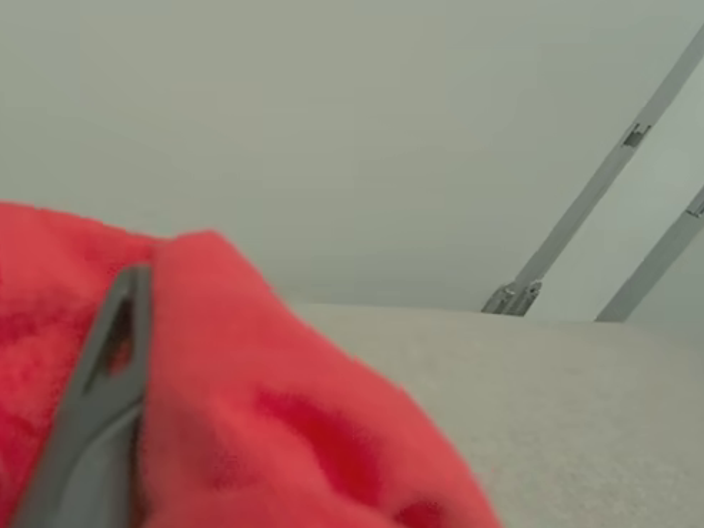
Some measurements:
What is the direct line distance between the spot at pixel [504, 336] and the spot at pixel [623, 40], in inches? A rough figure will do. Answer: 22
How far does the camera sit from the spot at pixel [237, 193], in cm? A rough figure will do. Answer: 70
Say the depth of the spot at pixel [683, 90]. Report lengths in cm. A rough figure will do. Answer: 104
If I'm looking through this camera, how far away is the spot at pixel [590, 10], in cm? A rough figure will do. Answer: 84
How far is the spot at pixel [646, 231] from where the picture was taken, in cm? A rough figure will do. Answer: 108
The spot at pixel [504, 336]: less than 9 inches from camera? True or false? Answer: false
